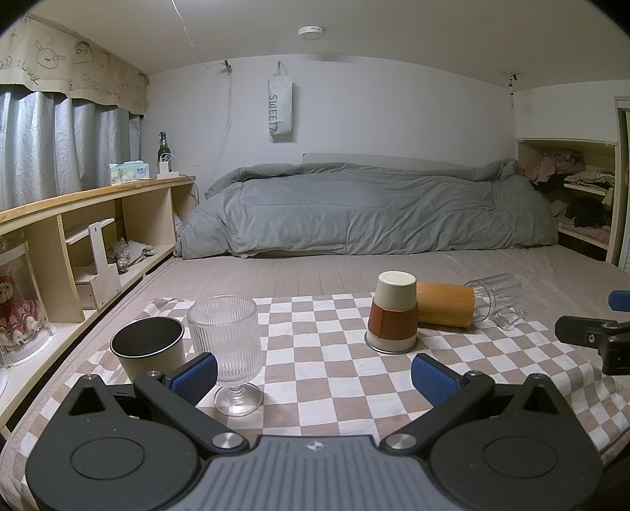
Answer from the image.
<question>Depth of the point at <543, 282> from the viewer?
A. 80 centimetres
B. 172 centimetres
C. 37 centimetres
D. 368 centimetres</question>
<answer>A.</answer>
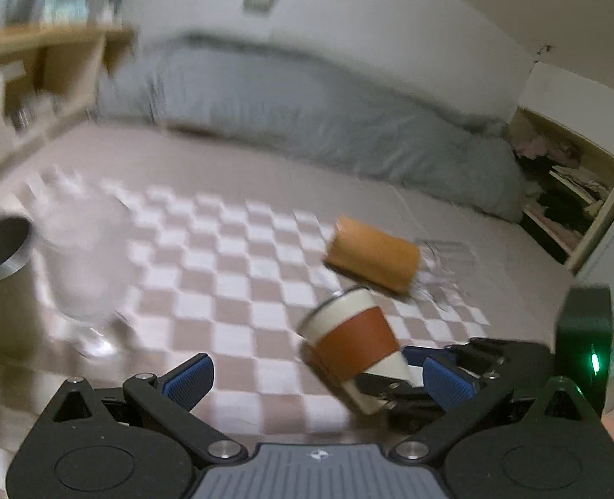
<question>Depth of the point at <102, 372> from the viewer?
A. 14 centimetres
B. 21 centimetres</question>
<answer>B.</answer>
